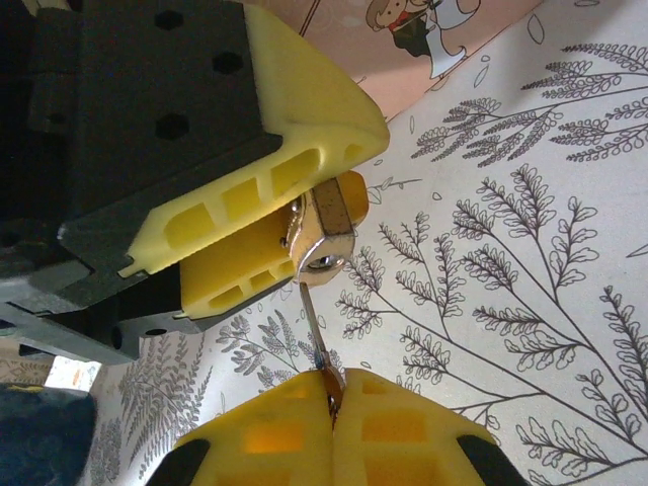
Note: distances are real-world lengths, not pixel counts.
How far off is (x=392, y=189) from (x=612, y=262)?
7.6 centimetres

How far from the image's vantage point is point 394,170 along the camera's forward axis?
15.0cm

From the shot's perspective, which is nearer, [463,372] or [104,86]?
[104,86]

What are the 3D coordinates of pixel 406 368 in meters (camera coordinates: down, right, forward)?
(0.038, 0.024, 0.119)

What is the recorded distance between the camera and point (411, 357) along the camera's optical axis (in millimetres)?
119

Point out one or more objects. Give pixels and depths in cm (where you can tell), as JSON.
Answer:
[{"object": "thin key", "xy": [316, 339]}, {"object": "tiny padlock", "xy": [326, 225], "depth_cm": 7.8}]

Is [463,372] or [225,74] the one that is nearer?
[225,74]

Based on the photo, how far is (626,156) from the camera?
9.2 cm

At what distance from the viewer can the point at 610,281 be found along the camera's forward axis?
8.6 centimetres

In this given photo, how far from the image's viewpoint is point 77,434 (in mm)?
320

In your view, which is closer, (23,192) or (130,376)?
(23,192)

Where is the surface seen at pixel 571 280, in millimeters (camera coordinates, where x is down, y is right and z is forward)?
(9, 58, 92)

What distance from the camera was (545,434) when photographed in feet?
0.284

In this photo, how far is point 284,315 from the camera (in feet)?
0.575

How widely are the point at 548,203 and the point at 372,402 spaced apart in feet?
0.228

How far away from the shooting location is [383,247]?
142 mm

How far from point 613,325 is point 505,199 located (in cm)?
4.2

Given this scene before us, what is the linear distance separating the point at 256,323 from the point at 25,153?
13.9cm
